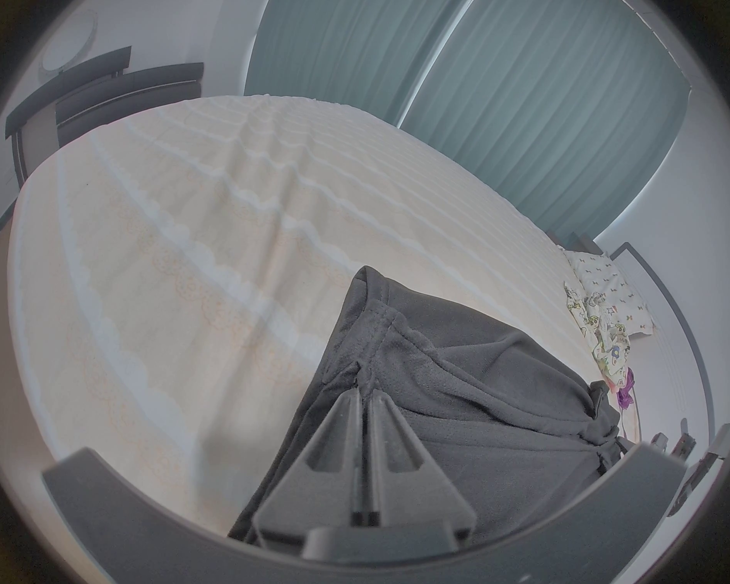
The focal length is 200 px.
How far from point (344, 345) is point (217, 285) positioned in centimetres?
8.3

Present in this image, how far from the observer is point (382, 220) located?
0.710 ft

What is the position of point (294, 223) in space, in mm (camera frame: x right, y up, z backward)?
(-60, 58, -159)

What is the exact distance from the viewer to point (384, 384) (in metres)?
0.106

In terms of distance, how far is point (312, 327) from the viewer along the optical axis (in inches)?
4.46

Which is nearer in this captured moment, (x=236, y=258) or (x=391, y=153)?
(x=236, y=258)

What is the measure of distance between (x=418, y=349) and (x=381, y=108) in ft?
5.457

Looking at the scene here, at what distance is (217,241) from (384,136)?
681 mm

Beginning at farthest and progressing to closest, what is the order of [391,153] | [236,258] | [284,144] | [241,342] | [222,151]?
[391,153], [284,144], [222,151], [236,258], [241,342]

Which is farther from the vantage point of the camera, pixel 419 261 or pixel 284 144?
pixel 284 144

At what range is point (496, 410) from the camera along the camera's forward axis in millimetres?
122

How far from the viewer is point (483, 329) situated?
6.46 inches

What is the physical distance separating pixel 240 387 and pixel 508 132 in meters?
1.714

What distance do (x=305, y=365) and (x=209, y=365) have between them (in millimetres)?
49

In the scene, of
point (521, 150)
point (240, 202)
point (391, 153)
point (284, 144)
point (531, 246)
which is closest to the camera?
point (240, 202)

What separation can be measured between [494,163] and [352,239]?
1.558 metres

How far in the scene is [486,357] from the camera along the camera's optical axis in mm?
144

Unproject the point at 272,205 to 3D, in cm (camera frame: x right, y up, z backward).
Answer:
(-8.3, 7.8, -16.2)

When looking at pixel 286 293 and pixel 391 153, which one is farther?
pixel 391 153

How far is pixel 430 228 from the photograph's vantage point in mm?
256

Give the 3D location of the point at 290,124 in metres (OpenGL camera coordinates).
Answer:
(-0.150, 0.336, -0.316)

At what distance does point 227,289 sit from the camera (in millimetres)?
104

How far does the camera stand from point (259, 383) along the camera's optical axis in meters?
0.085
